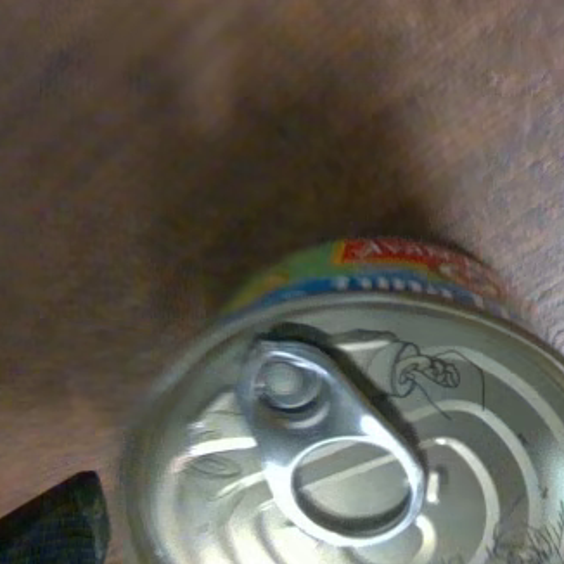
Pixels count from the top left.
### Distance and direction, both horizontal and vertical, from the gripper's aim to the can at pixel x=372, y=417 (metres)?
right by 0.001 meters, up by 0.025 meters

